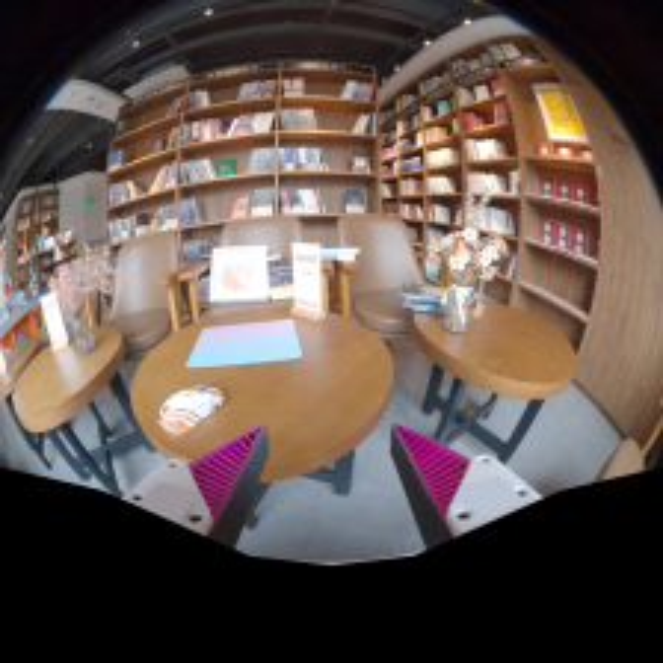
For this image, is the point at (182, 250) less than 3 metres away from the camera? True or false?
True

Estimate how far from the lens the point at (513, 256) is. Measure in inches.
67.1 inches

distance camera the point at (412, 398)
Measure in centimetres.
118.3 centimetres

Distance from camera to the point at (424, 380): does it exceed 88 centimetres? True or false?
True

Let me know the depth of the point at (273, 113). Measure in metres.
1.501 metres

